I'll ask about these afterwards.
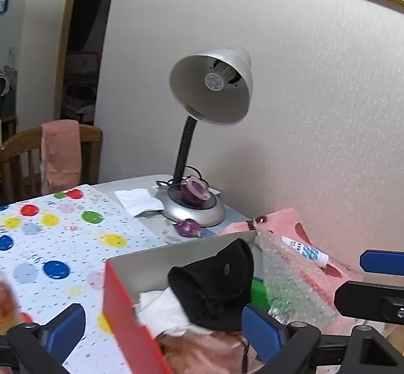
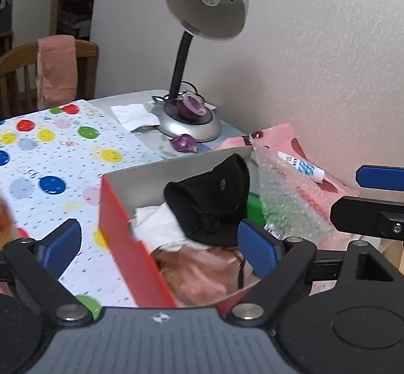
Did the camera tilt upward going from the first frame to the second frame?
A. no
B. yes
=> A
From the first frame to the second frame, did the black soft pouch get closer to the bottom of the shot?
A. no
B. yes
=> A
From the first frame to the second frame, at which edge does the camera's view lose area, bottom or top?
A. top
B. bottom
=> A
